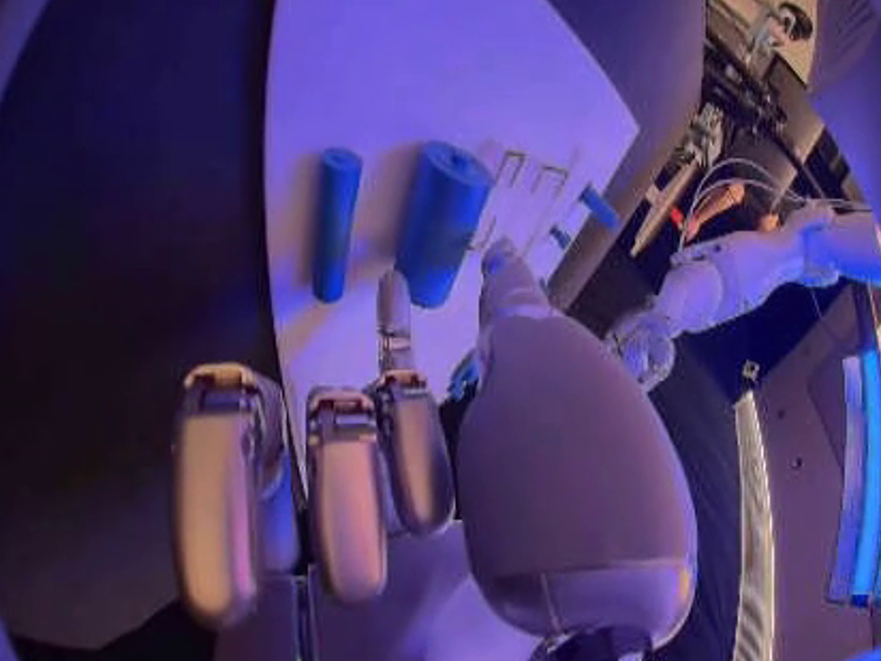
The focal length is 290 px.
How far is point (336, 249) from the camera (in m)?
0.099
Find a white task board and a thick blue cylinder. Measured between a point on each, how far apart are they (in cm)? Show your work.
White task board: pixel (375, 75), depth ≈ 8.0 cm
Thick blue cylinder: pixel (450, 187), depth ≈ 10.5 cm
Gap in the image plane ≈ 3.6 cm
Depth gap = 10.5 - 8.0 = 2.5 cm
Distance = sqrt(gap in the image plane^2 + depth gap^2) = sqrt(3.6^2 + 2.5^2) = 4.4 cm
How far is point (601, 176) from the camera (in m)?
0.288
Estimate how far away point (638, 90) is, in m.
0.209
